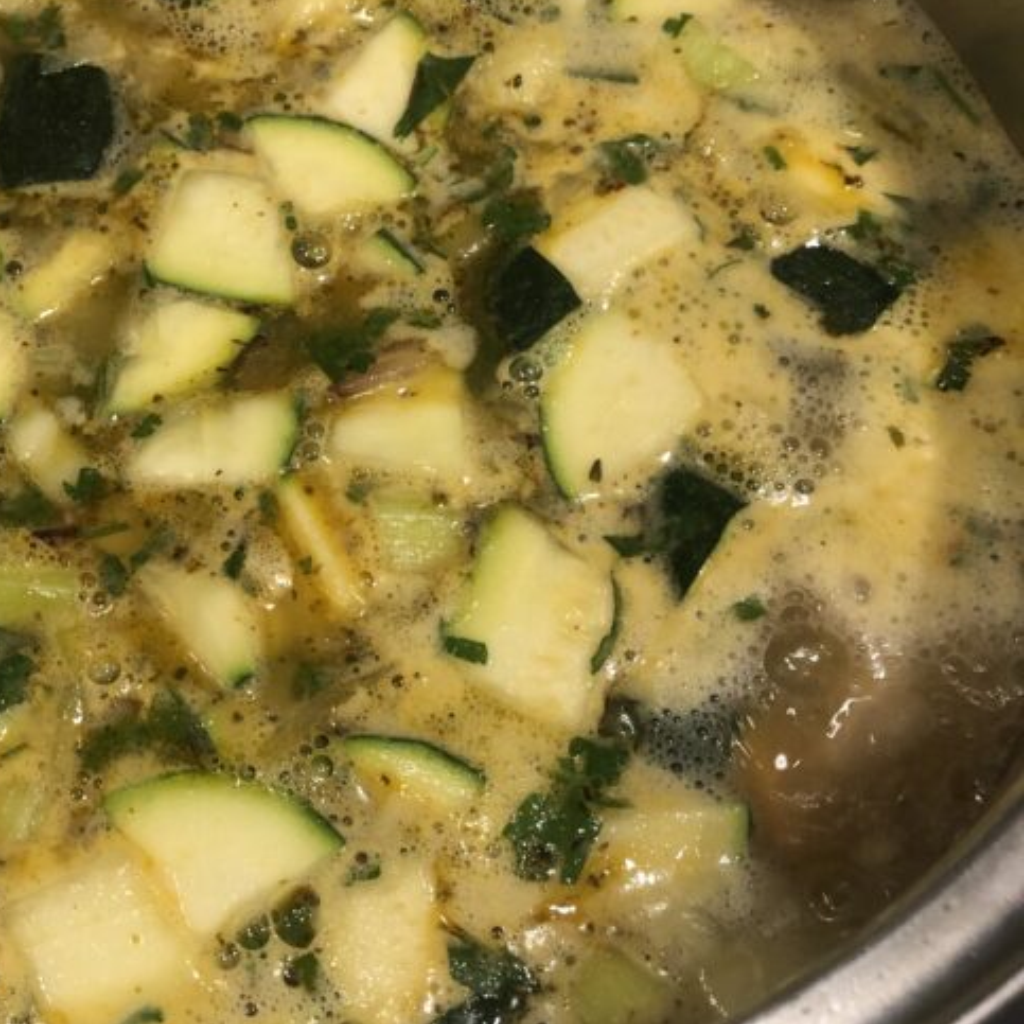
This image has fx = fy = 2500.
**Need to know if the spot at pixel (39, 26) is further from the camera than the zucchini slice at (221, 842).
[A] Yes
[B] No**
A

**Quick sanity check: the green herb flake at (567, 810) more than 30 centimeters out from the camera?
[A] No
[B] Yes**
B

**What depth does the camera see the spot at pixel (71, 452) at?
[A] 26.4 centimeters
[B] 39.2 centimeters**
B

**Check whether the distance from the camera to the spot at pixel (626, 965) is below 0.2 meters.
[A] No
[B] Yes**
A

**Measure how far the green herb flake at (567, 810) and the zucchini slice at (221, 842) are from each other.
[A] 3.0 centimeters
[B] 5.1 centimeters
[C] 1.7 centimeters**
B

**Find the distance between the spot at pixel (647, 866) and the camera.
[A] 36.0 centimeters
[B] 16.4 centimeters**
A

